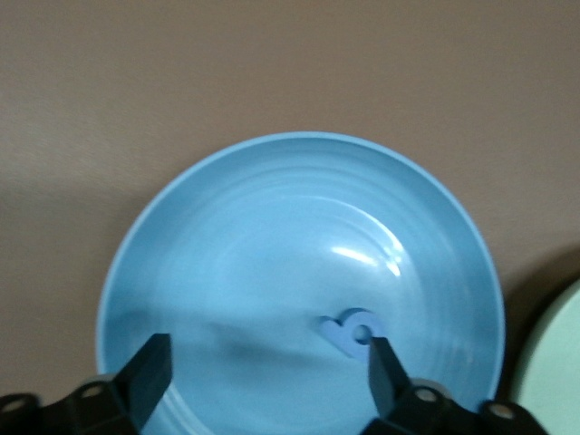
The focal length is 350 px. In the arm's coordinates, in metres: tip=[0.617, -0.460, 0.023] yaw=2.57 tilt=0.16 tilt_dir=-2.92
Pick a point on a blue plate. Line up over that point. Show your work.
Blue plate: at (288, 230)
Where the gripper would land: (268, 338)
Error right in the picture ≈ 0.012 m
Error up in the picture ≈ 0.059 m
Picture right, in the arm's axes = (cos(yaw), sin(yaw)) = (cos(2.57), sin(2.57)) = (-0.841, 0.541)
Picture up, in the arm's axes = (-sin(yaw), cos(yaw)) = (-0.541, -0.841)
Move = error right * picture right + error up * picture up = 0.012 * (-0.841, 0.541) + 0.059 * (-0.541, -0.841) = (-0.042, -0.043) m
Target = tip + move = (0.617, -0.460) + (-0.042, -0.043) = (0.575, -0.503) m
Distance to move = sqrt((-0.042)^2 + (-0.043)^2) = 0.060 m
Lined up to begin with (within 0.02 m)? 0.060 >= 0.02, so no
